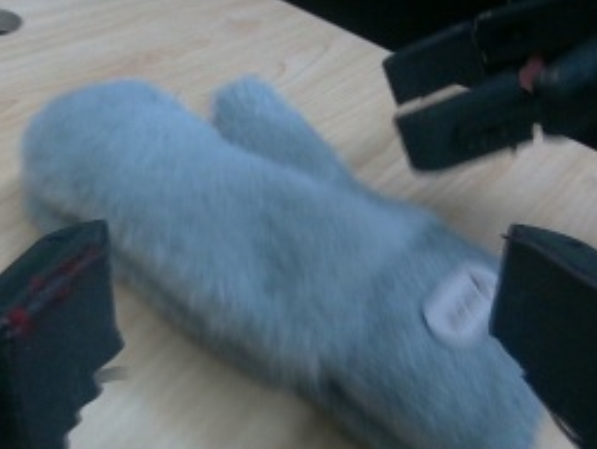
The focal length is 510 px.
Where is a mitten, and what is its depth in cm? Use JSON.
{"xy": [277, 272], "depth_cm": 17.1}
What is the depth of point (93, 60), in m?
0.35
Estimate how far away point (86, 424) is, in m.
0.18
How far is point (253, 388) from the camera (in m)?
0.20
